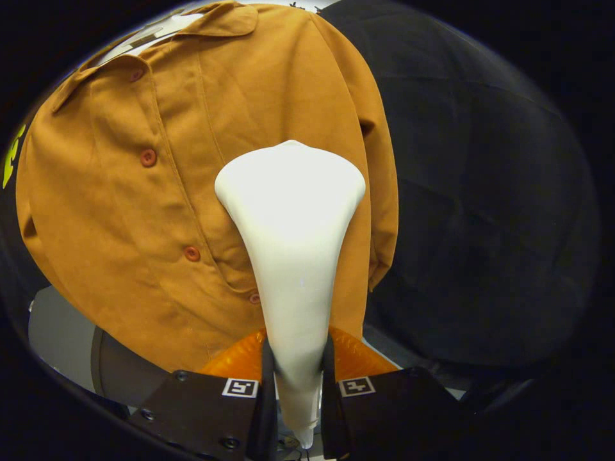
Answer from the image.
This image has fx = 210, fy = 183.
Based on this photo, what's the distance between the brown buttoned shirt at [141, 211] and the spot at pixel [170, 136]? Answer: That's roughly 7.4 centimetres.
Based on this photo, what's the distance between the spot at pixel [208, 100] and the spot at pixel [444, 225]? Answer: That's roughly 60.0 centimetres.
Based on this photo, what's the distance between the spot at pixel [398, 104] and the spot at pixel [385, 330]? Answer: That's roughly 99.5 centimetres.
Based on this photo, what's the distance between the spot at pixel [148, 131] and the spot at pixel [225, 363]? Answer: That's roughly 18.3 centimetres.
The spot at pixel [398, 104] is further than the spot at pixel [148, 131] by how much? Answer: Depth difference is 34.7 centimetres.
